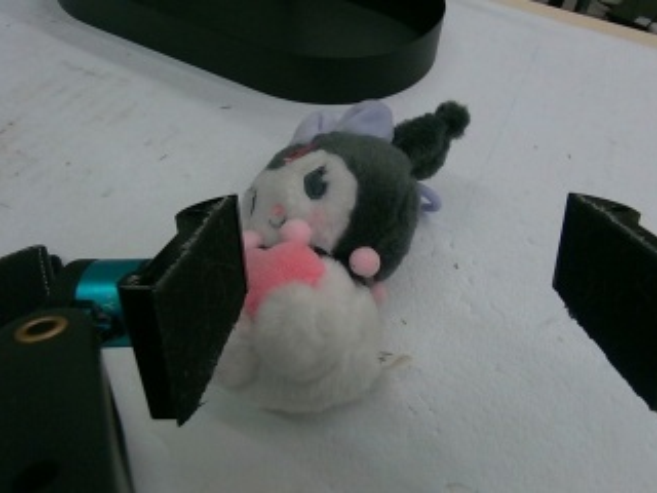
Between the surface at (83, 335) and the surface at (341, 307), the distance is 81 millimetres.
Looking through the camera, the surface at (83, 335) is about 67 millimetres away.
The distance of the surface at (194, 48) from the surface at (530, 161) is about 206 millimetres.
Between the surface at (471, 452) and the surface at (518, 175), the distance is 145 millimetres.
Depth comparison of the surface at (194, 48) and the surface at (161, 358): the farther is the surface at (194, 48).
